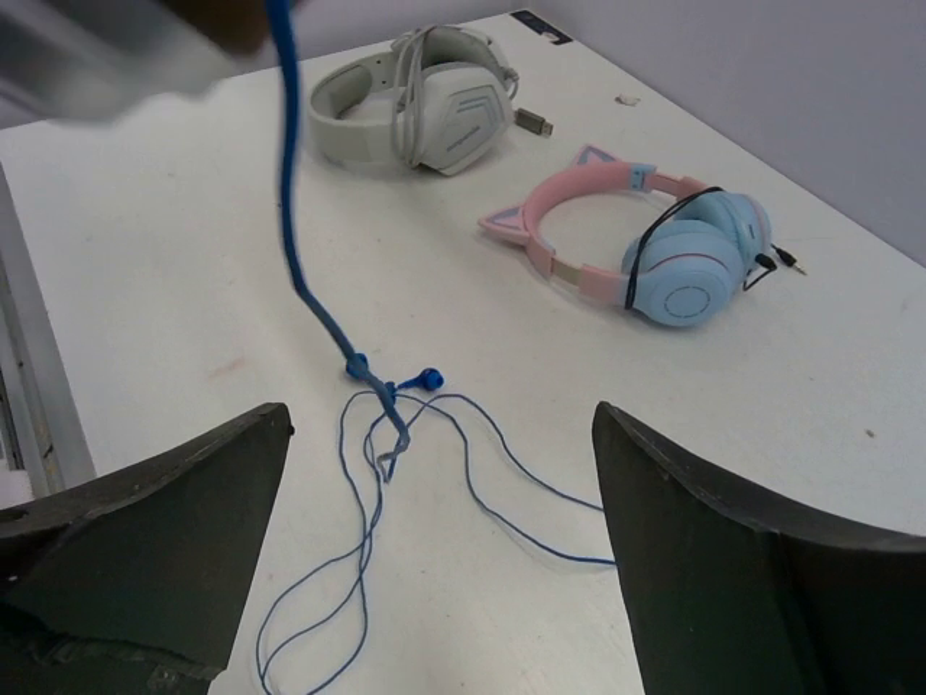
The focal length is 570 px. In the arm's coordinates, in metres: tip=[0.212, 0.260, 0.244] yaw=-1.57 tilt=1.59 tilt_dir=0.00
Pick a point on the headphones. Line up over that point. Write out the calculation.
Headphones: at (452, 83)
Spot straight below the gripper: (426, 637)
Error right in the image ≈ -0.001 m
Error up in the image ≈ 0.433 m
Image right, in the arm's axes = (cos(yaw), sin(yaw)) = (cos(-1.57), sin(-1.57)) = (0.001, -1.000)
Image up, in the arm's axes = (-sin(yaw), cos(yaw)) = (1.000, 0.001)
Move = error right * image right + error up * image up = -0.001 * (0.001, -1.000) + 0.433 * (1.000, 0.001) = (0.433, 0.001) m
Goal = tip + move = (0.212, 0.260) + (0.433, 0.001) = (0.645, 0.261) m
Distance to move = sqrt(0.433^2 + 0.001^2) = 0.433 m
Lined up already (within 0.02 m)? 0.433 >= 0.02, so no
